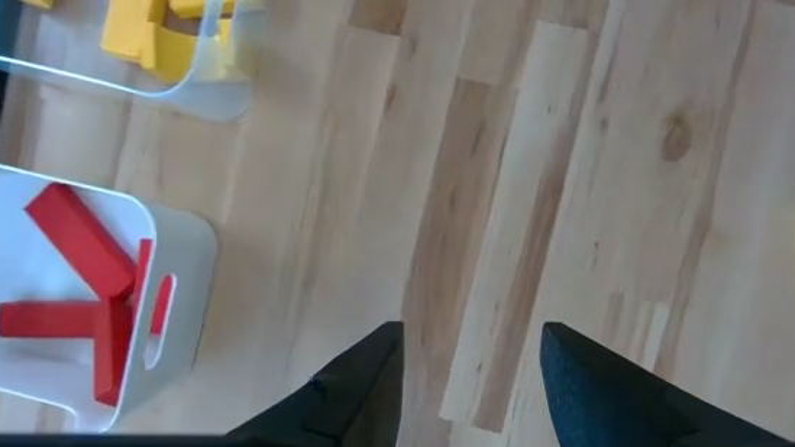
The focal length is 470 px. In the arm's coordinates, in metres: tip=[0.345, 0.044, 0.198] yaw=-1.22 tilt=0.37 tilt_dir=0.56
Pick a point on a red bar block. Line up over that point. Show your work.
Red bar block: at (60, 211)
Going straight down, the gripper lands at: (479, 297)
Offset right in the image ~ -0.289 m
Offset up in the image ~ 0.059 m
Image right, in the arm's axes = (cos(yaw), sin(yaw)) = (cos(-1.22), sin(-1.22)) = (0.344, -0.939)
Image up, in the arm's axes = (-sin(yaw), cos(yaw)) = (0.939, 0.344)
Move = offset right * image right + offset up * image up = -0.289 * (0.344, -0.939) + 0.059 * (0.939, 0.344) = (-0.044, 0.292) m
Goal = tip + move = (0.345, 0.044) + (-0.044, 0.292) = (0.301, 0.336) m
Length of the move = sqrt((-0.044)**2 + 0.292**2) = 0.295 m
Lined up before the move (within 0.02 m)? 0.295 >= 0.02, so no
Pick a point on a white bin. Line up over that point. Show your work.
White bin: at (39, 369)
Going straight down, the gripper lands at: (479, 297)
Offset right in the image ~ -0.297 m
Offset up in the image ~ -0.049 m
Image right, in the arm's axes = (cos(yaw), sin(yaw)) = (cos(-1.22), sin(-1.22)) = (0.344, -0.939)
Image up, in the arm's axes = (-sin(yaw), cos(yaw)) = (0.939, 0.344)
Move = offset right * image right + offset up * image up = -0.297 * (0.344, -0.939) + (-0.049) * (0.939, 0.344) = (-0.148, 0.262) m
Goal = tip + move = (0.345, 0.044) + (-0.148, 0.262) = (0.197, 0.306) m
Length of the move = sqrt((-0.148)**2 + 0.262**2) = 0.301 m
Lined up before the move (within 0.02 m)? 0.301 >= 0.02, so no
